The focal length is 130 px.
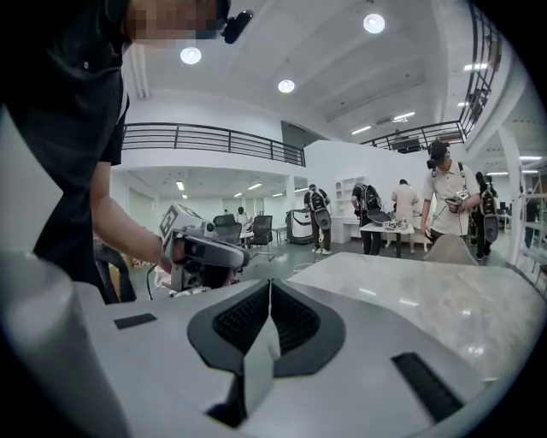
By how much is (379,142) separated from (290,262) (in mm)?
5309

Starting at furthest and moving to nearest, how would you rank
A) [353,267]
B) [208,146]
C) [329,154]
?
[329,154] → [208,146] → [353,267]

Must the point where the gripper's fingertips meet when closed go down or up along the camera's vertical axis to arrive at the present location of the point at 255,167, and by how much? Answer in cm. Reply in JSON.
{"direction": "up", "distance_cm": 153.8}

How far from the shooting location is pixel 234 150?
136.23 inches

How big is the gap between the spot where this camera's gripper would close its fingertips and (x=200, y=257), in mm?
106

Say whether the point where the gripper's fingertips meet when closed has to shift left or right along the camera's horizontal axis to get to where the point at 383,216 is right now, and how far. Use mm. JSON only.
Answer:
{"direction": "right", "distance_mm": 1549}

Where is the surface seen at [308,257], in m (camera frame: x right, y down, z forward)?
(0.781, 0.918, 2.753)

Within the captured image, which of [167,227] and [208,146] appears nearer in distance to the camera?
[167,227]

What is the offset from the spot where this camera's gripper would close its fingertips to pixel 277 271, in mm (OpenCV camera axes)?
(64, 942, 2087)

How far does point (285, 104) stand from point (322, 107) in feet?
5.441

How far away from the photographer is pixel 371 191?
1789mm

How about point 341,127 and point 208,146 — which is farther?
point 341,127

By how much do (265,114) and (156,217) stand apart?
5462 millimetres

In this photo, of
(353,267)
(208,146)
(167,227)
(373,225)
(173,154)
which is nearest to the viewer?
(167,227)

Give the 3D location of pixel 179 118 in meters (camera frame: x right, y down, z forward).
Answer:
(-2.579, -2.652, 2.489)

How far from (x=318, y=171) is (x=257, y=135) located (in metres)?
2.405

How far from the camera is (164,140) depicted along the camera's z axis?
239.1cm

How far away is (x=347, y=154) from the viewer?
3307 mm

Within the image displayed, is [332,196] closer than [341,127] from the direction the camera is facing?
Yes

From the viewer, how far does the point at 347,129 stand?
5.489m

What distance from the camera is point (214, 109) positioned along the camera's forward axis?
3006mm

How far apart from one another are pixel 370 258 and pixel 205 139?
4.140m

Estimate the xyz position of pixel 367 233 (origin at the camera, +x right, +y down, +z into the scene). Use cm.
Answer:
(165.2, 30.1, 198.2)

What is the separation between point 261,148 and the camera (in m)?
3.933

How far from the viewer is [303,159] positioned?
481.1cm

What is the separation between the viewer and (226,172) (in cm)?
355.5

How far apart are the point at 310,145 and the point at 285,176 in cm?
157.4
